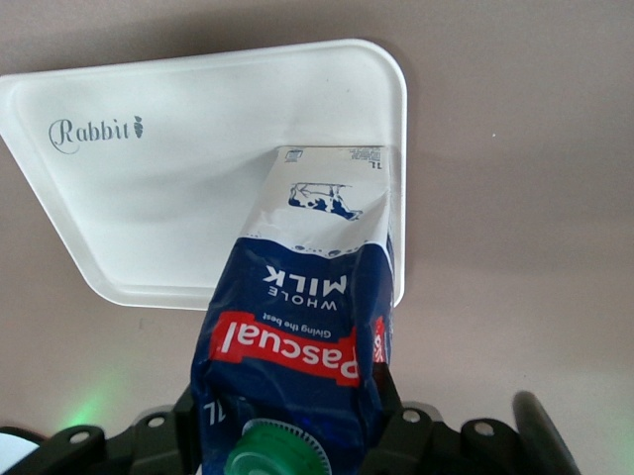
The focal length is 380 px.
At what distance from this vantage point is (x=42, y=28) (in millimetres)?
257

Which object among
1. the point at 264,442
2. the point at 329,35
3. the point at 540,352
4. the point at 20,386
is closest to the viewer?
the point at 264,442

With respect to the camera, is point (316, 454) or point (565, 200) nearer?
point (316, 454)

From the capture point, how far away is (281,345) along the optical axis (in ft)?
0.405

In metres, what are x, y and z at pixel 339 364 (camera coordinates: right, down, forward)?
(0.006, 0.039, 0.119)

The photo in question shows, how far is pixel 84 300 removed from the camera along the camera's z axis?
0.415 m

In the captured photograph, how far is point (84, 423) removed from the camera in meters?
0.589

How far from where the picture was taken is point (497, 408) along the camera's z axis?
40.0cm

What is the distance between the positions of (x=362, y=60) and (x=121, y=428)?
0.622 meters

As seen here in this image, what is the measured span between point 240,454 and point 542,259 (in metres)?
0.271

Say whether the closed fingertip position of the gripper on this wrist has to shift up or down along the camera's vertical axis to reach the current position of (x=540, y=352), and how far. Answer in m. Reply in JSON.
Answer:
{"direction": "down", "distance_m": 0.044}

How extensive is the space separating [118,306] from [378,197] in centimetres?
33.6

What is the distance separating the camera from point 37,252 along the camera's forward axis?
15.14 inches

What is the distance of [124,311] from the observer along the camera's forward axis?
414 mm

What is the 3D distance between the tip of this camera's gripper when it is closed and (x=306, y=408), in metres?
0.058

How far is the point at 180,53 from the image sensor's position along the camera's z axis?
0.251 metres

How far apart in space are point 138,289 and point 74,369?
22.0cm

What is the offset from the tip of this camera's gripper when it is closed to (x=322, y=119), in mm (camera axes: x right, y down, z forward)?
(13, -139, 91)

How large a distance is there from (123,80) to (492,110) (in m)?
0.247

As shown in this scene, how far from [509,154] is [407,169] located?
0.066 metres

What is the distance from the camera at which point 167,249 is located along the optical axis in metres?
0.347

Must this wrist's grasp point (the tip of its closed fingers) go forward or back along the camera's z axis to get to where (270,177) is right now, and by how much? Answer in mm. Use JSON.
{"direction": "forward", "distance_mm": 56}

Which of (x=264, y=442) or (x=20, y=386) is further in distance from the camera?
(x=20, y=386)

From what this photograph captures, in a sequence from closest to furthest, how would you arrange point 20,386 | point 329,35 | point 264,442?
point 264,442 < point 329,35 < point 20,386

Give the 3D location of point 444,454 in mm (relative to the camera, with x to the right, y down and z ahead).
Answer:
(34, 58, 102)

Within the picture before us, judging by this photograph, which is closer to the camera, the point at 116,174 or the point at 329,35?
the point at 329,35

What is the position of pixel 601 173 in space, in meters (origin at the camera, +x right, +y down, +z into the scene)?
(0.184, -0.043, 0.248)
